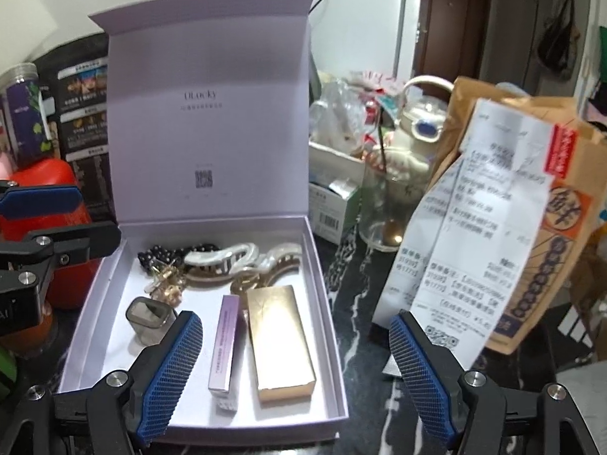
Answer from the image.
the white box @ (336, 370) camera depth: 21.4 cm
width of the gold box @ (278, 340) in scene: 4.4 cm
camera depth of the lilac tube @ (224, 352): 21.7 cm
